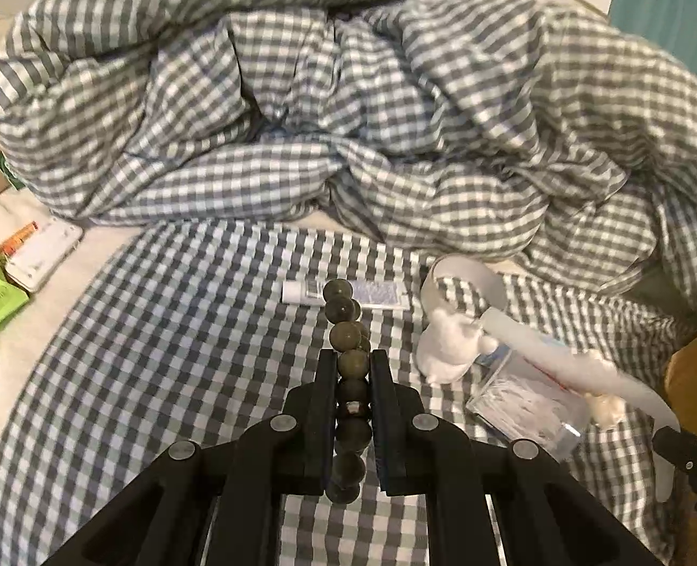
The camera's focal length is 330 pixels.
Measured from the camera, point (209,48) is 0.260 metres away.
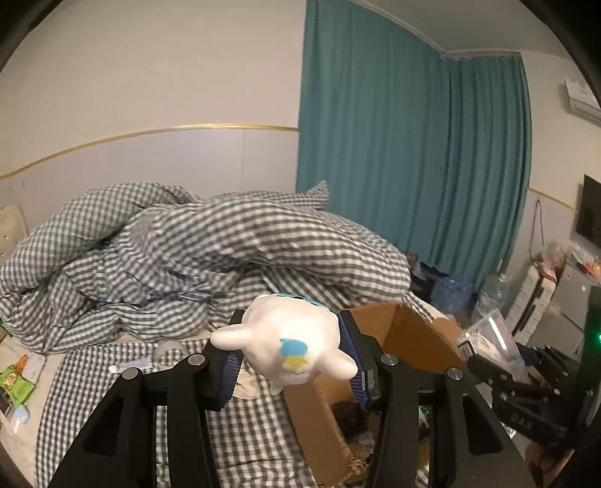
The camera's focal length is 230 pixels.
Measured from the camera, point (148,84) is 0.889 metres away.
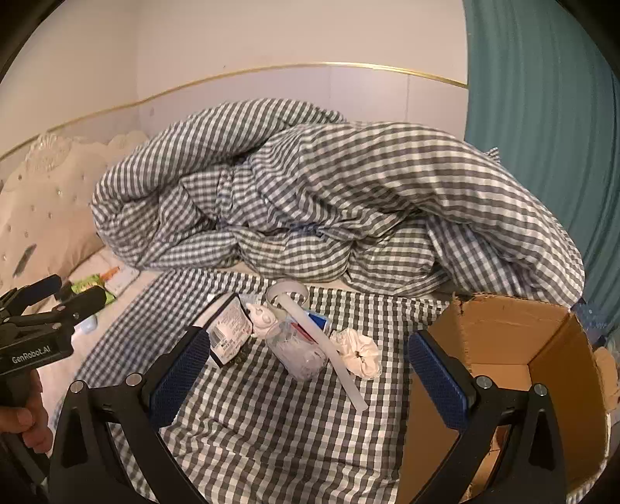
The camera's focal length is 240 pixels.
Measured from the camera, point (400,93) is 1.000 metres away.
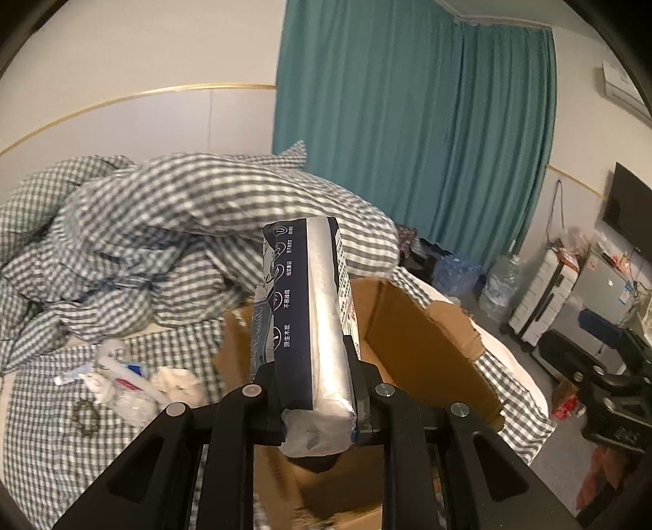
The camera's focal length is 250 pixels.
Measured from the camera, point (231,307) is 0.522 metres away.
